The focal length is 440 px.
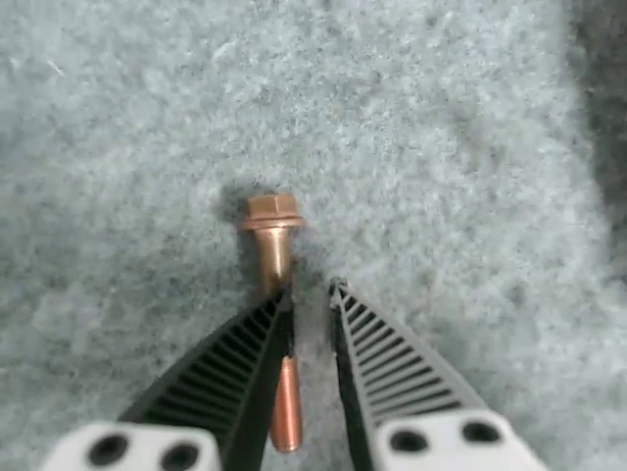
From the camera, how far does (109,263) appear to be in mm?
129

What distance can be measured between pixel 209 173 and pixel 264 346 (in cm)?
5.8

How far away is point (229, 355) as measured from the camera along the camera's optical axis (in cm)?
10.2

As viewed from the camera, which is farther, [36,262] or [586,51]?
[586,51]

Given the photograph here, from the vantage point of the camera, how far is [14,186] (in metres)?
0.128

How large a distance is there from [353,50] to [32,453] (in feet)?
0.497

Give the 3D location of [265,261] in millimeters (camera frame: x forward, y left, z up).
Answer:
(125, 14, -7)

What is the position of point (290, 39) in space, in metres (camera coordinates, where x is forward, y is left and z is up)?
(0.139, 0.007, 0.061)

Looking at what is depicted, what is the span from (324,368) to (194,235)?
55 mm

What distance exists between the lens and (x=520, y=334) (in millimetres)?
138

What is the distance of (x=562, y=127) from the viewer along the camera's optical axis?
14.5 cm

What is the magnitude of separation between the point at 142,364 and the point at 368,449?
7.8cm

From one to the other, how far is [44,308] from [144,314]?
28mm

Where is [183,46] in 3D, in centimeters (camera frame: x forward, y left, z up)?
(13.6, 4.0, 5.8)

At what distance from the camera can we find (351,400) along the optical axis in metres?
0.093

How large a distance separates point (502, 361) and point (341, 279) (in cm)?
5.6

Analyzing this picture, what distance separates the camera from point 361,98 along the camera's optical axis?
13.9 cm

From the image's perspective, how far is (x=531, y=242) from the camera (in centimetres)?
14.0

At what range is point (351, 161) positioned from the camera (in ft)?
0.450
